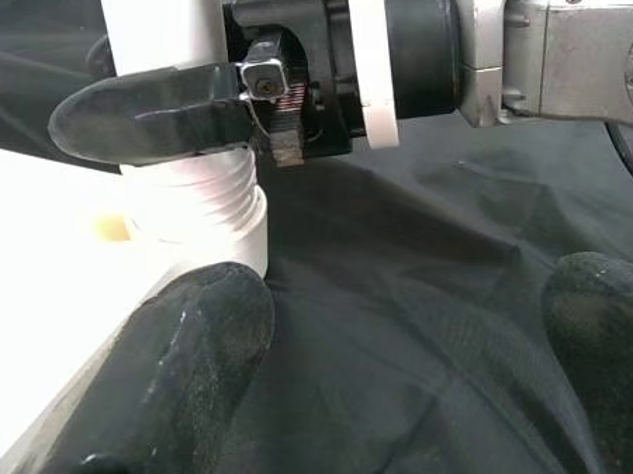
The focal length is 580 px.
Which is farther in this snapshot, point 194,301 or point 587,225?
point 587,225

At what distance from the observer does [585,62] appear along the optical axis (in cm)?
16.0

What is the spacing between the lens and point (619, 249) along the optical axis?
0.270m

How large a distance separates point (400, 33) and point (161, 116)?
71 millimetres

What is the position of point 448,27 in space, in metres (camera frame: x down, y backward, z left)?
(-0.060, -0.165, -0.038)

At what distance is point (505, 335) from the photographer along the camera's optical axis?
231mm

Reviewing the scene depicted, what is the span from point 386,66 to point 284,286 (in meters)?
0.116

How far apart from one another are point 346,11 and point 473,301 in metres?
0.136

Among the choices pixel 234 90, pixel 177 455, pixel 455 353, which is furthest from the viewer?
pixel 455 353

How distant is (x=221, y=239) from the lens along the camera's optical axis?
20.2 cm

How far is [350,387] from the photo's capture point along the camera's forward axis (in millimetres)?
209

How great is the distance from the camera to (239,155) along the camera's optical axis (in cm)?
19.4

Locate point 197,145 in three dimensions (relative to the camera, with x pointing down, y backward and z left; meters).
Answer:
(-0.026, -0.169, 0.034)

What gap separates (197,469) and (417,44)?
135 millimetres

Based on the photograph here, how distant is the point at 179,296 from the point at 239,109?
95 mm

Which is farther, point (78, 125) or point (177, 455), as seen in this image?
point (78, 125)

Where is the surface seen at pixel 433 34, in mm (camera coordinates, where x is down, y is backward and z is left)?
(-58, -165, -34)

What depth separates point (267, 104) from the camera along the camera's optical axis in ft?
0.546

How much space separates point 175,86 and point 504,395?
0.508 ft

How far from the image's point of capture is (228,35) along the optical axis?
18.0cm

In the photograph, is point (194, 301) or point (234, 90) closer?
point (194, 301)

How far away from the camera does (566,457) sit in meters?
0.189

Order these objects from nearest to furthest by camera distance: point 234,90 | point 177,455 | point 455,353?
point 177,455
point 234,90
point 455,353
